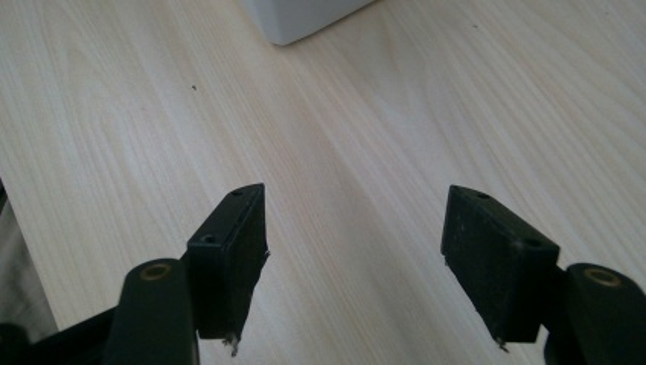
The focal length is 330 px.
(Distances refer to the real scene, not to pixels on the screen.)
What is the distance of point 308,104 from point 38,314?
200mm

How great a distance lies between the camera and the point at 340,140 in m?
0.205

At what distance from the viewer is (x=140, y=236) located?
0.640ft

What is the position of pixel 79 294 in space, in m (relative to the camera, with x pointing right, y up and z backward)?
(-0.140, -0.065, -0.190)

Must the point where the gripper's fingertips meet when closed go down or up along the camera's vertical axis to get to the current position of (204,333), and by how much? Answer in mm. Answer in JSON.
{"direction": "down", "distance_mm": 27}

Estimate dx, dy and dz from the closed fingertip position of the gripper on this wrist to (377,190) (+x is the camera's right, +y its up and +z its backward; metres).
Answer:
(0.024, 0.001, -0.087)

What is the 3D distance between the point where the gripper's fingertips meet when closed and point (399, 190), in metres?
0.095

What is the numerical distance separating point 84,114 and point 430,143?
0.714ft

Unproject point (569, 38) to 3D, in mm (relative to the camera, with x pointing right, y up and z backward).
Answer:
(162, 95, -216)

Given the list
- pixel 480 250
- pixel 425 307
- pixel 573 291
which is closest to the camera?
pixel 573 291

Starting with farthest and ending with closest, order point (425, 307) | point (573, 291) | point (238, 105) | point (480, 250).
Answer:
point (238, 105)
point (425, 307)
point (480, 250)
point (573, 291)

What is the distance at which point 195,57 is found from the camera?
214 mm

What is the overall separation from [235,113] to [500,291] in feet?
0.583

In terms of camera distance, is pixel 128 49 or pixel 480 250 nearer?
pixel 480 250

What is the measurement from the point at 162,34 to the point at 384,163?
0.168 m

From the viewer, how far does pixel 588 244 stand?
19.3 cm

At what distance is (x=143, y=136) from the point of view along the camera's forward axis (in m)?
0.205

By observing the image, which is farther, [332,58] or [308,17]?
[332,58]

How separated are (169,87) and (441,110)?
0.567 ft

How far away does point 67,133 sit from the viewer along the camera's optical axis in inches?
8.08

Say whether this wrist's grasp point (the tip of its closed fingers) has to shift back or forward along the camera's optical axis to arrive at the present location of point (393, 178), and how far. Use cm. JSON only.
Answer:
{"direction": "forward", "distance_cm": 8.8}

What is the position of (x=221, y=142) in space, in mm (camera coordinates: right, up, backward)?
(-62, 25, -205)

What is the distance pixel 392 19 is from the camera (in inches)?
8.62

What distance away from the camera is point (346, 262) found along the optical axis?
193 mm

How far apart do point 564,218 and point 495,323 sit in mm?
160

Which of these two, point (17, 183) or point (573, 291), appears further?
point (17, 183)

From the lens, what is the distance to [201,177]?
7.92 inches
